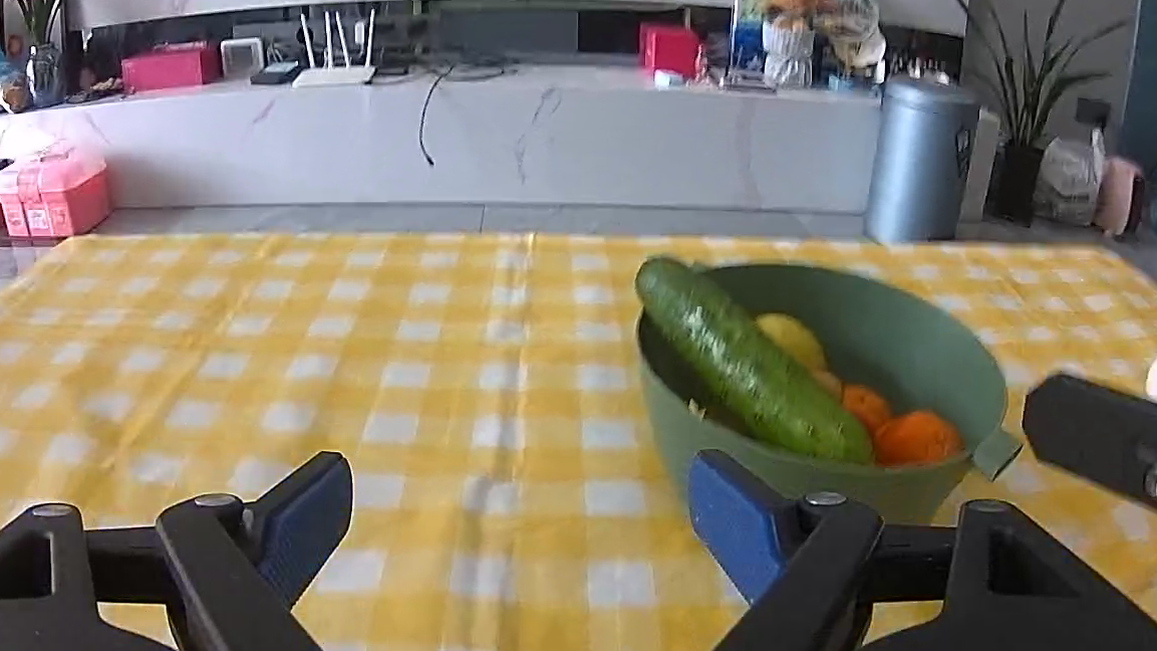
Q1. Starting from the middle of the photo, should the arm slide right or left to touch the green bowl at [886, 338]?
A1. Right

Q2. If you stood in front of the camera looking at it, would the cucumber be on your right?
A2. No

